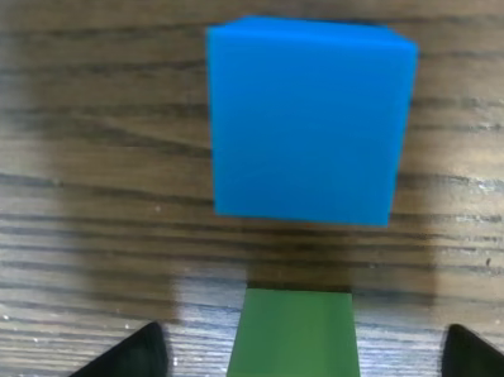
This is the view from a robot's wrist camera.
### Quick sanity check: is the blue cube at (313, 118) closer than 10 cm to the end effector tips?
Yes

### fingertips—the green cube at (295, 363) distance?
Approximately 1.7 cm

